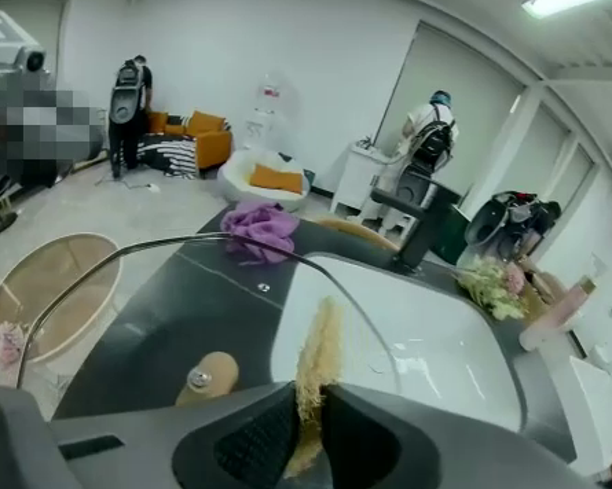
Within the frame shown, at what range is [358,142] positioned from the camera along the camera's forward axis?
7.287 ft

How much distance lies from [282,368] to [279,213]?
26.0cm

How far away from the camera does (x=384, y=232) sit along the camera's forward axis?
7.534 ft

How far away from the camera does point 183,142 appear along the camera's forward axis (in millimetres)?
2338

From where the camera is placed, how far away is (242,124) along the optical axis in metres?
2.616

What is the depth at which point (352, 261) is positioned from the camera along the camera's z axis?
1.246 feet

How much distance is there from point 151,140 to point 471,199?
4.321m

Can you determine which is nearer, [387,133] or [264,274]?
[264,274]

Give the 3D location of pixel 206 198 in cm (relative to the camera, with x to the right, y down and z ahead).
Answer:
(-102.1, -49.7, 207.9)

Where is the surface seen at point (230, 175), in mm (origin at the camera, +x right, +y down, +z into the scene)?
(-754, -709, 2040)

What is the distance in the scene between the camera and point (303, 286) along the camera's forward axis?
0.959 feet

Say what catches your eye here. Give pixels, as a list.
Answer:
- sponge (318, 344)
- knob (212, 377)

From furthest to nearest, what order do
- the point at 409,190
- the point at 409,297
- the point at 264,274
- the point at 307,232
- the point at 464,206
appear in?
the point at 464,206 → the point at 409,190 → the point at 307,232 → the point at 409,297 → the point at 264,274

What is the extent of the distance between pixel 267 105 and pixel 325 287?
2.581 metres

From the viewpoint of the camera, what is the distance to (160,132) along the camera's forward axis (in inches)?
103.29

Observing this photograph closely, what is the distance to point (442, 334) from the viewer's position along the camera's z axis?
29.5 cm

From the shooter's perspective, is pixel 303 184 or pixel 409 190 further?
pixel 303 184

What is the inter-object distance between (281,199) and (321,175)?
98.1 centimetres
